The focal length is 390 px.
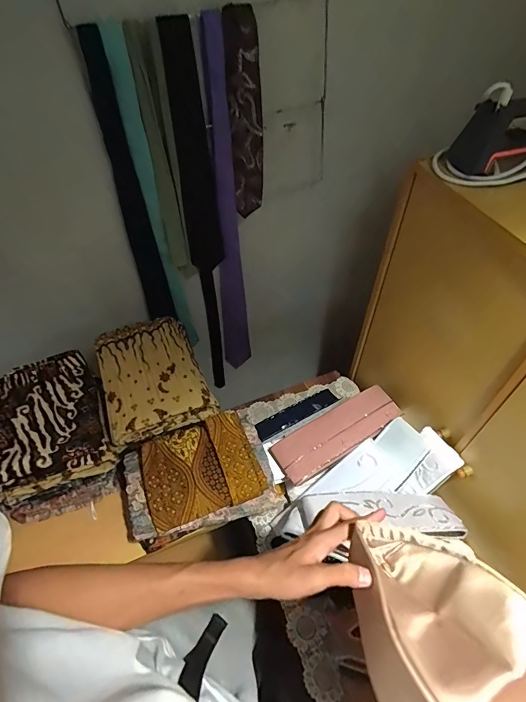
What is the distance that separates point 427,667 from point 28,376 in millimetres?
772

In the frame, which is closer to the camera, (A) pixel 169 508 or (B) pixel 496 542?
(A) pixel 169 508

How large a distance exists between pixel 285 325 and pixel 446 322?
0.539m

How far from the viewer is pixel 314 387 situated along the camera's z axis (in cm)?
105.6

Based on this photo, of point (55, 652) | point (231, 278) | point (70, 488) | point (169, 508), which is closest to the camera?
point (55, 652)

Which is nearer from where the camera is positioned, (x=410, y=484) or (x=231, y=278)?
(x=410, y=484)

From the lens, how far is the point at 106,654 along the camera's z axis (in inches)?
13.41

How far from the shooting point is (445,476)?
2.467ft

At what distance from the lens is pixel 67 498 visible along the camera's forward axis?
2.430ft

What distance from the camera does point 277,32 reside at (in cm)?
68.6

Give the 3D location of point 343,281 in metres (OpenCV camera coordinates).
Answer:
(0.242, -0.207, 1.173)

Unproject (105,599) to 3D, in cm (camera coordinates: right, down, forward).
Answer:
(-15.0, 23.8, 37.5)

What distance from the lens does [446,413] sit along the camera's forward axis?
2.743ft

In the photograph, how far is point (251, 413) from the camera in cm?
99.3

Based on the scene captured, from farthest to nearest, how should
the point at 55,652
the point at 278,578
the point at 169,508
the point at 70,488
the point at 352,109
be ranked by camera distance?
the point at 352,109 → the point at 70,488 → the point at 169,508 → the point at 278,578 → the point at 55,652

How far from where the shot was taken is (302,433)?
0.839 meters

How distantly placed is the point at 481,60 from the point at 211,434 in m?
0.963

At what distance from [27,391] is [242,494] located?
0.456m

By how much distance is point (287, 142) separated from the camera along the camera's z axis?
819 millimetres

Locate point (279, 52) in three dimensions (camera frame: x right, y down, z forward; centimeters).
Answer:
(3.1, -53.8, 70.8)

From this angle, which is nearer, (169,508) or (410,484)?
(169,508)

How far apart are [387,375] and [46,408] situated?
783mm

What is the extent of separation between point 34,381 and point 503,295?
2.901ft
